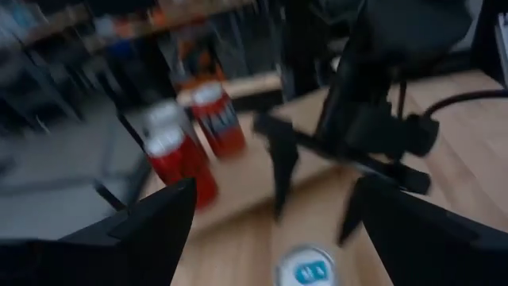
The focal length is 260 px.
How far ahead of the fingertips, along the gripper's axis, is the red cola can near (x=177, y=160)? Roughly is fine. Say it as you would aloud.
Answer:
Twenty centimetres.
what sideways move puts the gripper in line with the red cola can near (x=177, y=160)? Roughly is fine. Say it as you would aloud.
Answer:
Left eleven centimetres.
